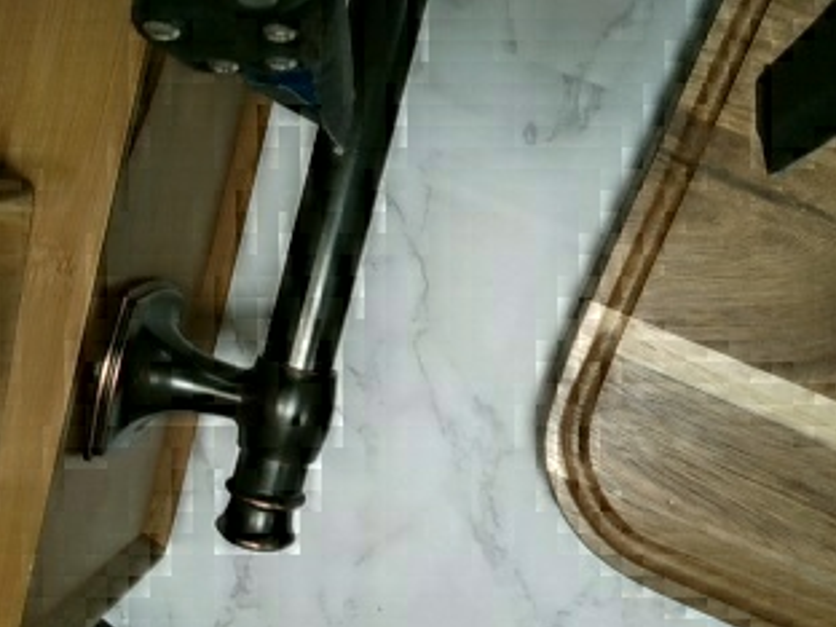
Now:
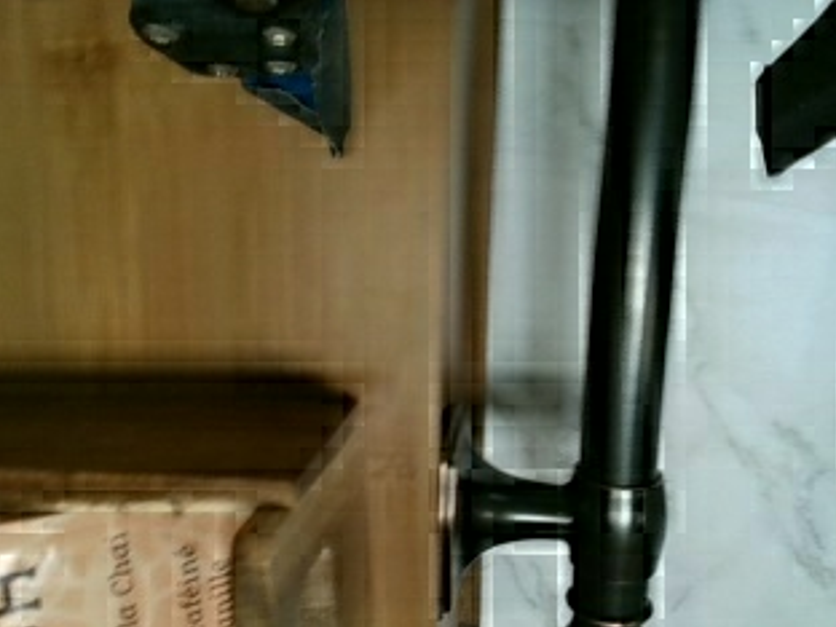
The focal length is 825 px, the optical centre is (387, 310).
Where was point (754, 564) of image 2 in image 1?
[435, 532]
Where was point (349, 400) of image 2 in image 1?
[26, 182]
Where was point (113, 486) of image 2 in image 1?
out of view
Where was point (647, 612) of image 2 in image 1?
[299, 501]
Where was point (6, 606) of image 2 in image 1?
out of view
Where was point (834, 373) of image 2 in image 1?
[532, 361]
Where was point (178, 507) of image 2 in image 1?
out of view
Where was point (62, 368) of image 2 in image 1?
out of view
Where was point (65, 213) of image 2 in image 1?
out of view
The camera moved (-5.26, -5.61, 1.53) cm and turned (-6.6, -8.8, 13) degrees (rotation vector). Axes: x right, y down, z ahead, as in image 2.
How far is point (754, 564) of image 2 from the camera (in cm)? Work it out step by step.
Match in image 1: (435, 532)
Lens distortion: small
Without the rotation = (435, 532) rotated by (6.6, 8.8, -13) degrees = (599, 407)
Shift in y = 407 - 564 = -157 px
Pixels from centre = 407 - 310 = 97 px
Depth = (focal length · move down - pixels from centre · move ahead) / shift = (825 · (-5.61) - 97 · 1.53) / (-157) = (-4628.25 - 148.41) / (-157) = -4776.66 / (-157) = 30.4 cm
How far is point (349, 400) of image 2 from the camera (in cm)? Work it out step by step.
Match in image 1: (26, 182)
Lens distortion: small
Without the rotation = (26, 182) rotated by (6.6, 8.8, -13) degrees = (134, 161)
Shift in y = 161 - 400 = -239 px
Pixels from centre = 161 - 310 = -149 px
Depth = (focal length · move down - pixels from centre · move ahead) / shift = (825 · (-5.61) - (-149) · 1.53) / (-239) = (-4628.25 - (-227.97)) / (-239) = -4400.28 / (-239) = 18.4 cm
